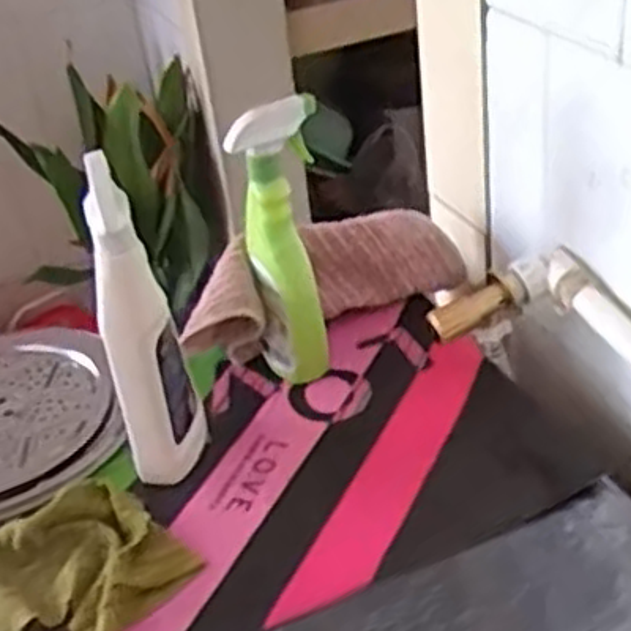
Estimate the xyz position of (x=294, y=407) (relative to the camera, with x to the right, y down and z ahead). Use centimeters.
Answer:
(-1.8, 8.0, 87.1)

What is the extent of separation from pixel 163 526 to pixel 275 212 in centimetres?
26.1

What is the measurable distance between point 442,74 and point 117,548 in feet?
1.666

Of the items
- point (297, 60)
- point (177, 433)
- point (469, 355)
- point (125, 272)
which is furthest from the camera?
point (297, 60)

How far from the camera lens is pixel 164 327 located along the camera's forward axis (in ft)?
2.427

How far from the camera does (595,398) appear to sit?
903mm

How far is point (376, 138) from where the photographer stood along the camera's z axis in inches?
78.74

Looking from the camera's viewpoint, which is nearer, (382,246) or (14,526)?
(14,526)

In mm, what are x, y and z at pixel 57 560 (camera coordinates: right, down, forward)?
(-188, 179, 742)

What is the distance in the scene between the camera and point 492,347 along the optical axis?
0.853 meters

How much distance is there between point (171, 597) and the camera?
0.701 meters

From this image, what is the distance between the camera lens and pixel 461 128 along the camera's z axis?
3.116ft

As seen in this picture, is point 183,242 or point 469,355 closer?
point 469,355

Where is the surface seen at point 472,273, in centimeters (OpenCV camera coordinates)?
(15.6, -4.1, 99.7)

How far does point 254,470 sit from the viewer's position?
2.603ft

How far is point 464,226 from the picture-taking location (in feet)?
3.283

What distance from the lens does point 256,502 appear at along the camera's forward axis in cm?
77.2

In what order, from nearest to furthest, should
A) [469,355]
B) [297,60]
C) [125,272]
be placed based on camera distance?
[125,272] < [469,355] < [297,60]

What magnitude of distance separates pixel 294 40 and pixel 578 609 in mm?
1277

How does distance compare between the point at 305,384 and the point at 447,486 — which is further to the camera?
the point at 305,384

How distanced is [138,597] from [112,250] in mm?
240

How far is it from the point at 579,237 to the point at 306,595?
14.88 inches

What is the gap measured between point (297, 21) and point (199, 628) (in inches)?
49.13
